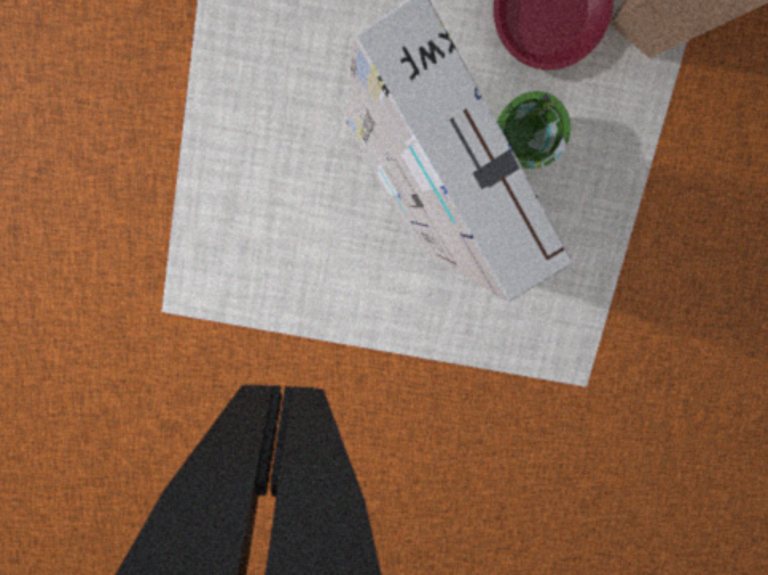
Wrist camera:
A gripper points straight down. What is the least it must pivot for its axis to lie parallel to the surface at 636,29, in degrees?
about 0 deg
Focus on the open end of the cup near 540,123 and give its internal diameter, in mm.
about 39 mm
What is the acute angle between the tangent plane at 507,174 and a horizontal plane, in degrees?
about 0 deg
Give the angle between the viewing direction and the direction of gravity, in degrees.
about 10 deg
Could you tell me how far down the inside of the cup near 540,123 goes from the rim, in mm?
about 35 mm
